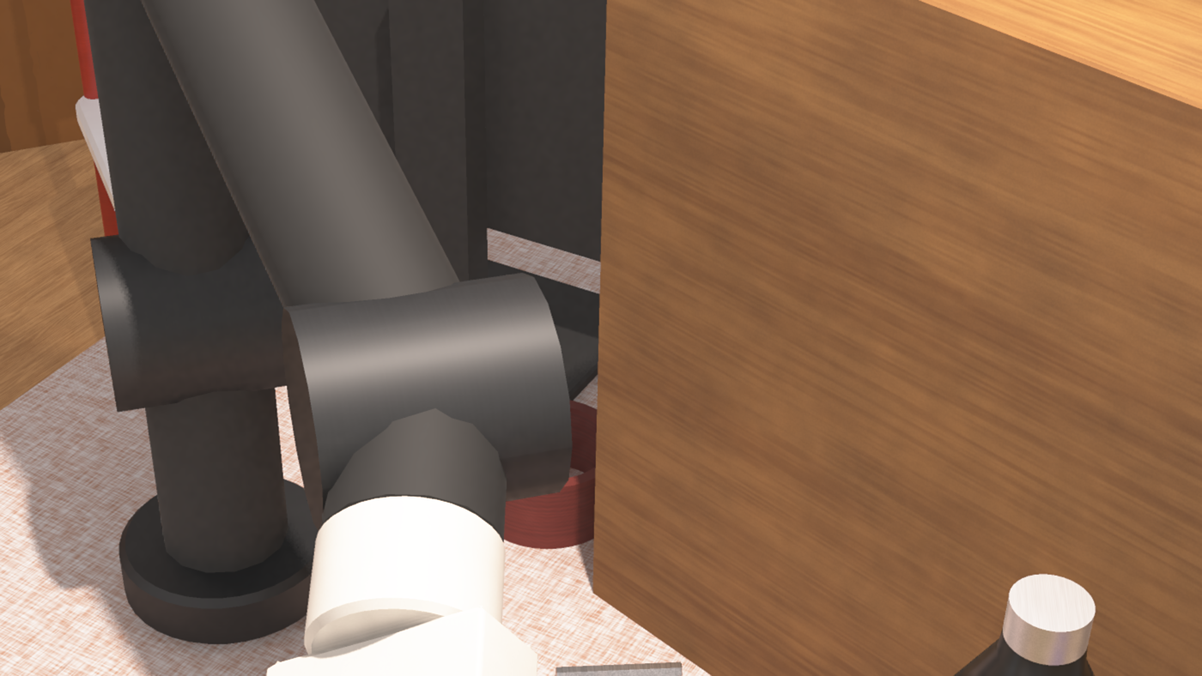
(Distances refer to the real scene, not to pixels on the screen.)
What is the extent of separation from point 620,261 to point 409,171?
31.1 cm

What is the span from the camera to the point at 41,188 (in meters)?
3.301

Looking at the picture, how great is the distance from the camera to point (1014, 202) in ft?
2.576

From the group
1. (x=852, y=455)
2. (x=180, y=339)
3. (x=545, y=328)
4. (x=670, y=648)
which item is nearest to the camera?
(x=545, y=328)

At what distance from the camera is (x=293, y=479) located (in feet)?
3.986

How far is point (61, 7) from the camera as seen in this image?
3.302 metres

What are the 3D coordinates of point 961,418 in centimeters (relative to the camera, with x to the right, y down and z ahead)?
(16.2, 3.6, 85.5)

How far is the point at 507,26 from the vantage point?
1195mm

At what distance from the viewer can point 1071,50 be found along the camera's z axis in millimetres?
744

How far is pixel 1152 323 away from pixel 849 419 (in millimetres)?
187

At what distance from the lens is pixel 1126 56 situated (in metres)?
0.740

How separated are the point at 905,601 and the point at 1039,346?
18.2cm

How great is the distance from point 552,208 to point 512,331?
0.493m

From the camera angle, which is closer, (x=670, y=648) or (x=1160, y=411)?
(x=1160, y=411)

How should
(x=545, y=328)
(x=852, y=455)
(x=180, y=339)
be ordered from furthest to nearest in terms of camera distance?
(x=180, y=339) → (x=852, y=455) → (x=545, y=328)

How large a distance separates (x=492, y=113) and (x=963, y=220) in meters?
0.492

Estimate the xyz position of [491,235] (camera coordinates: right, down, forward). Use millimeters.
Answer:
(-85, -79, 1469)

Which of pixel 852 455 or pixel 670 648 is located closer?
pixel 852 455

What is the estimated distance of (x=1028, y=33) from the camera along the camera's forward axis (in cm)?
75.5

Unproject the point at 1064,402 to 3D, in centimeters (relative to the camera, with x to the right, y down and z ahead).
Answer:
(19.7, 2.8, 80.8)

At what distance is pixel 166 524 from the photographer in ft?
3.563

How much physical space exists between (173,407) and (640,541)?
0.269 meters
